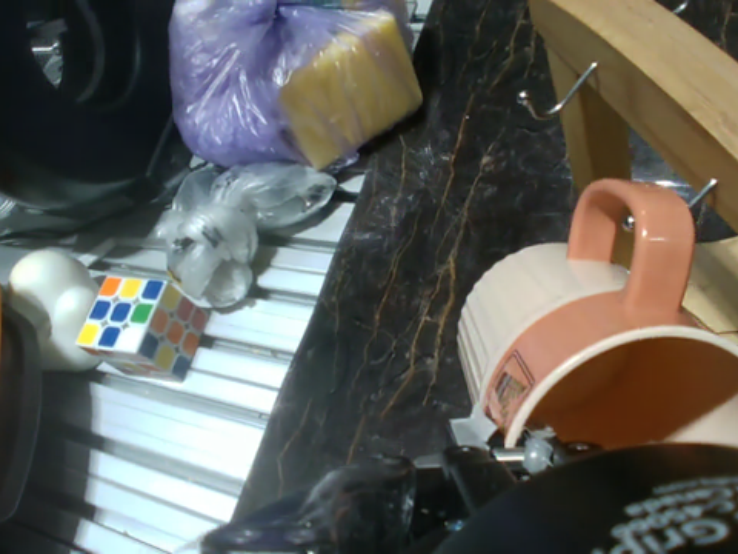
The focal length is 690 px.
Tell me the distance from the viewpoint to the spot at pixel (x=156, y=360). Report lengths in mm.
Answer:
478 millimeters
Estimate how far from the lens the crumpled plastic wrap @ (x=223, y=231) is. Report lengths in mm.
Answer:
488 millimeters
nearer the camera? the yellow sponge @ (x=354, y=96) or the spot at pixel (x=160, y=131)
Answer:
the yellow sponge @ (x=354, y=96)
